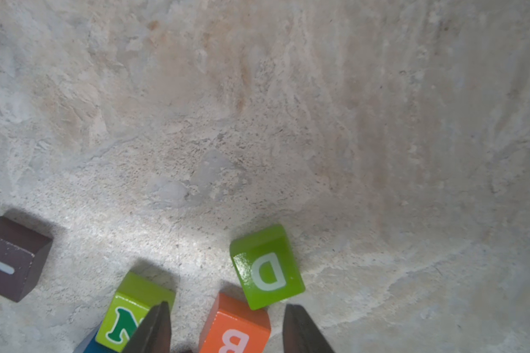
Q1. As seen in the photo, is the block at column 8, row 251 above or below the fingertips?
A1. In the photo, the block at column 8, row 251 is above the fingertips.

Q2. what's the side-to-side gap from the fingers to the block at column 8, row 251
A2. I'd say 109 mm to the left.

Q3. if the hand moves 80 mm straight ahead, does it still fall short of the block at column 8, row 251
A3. No.

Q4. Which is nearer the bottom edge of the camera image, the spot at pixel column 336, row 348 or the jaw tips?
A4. The spot at pixel column 336, row 348 is closer to the bottom edge than the jaw tips.

